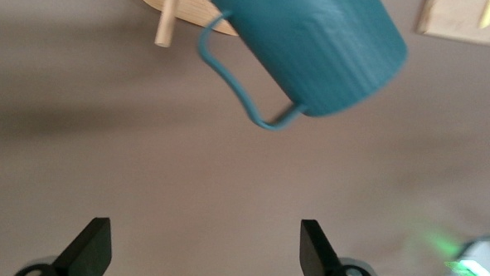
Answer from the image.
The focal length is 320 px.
1. Up or down relative to the camera picture to get the arm pointing at the cup seen at (303, 4)? Reply in plain English.
The gripper should go up.
2. How far is the cup seen at (303, 4) from where the picture was taken? No need to be exact. Reply in plain English.
Close to 16 cm.
3. The cup seen at (303, 4), relative to the gripper: left side or right side? Reply in plain English.
Looks like right.
